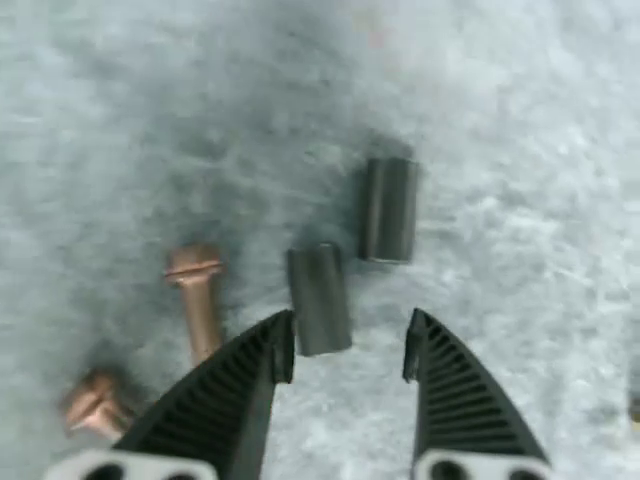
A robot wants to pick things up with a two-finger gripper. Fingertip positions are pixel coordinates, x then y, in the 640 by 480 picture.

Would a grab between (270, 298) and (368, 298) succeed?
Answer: Yes

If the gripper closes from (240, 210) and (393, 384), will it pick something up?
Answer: Yes

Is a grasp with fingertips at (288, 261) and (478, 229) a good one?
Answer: No

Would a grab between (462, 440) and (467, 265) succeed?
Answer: No

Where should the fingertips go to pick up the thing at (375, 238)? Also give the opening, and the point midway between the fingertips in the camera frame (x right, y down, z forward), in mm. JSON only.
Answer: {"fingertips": [[378, 111], [393, 316]], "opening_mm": 70, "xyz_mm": [18, -10, 152]}

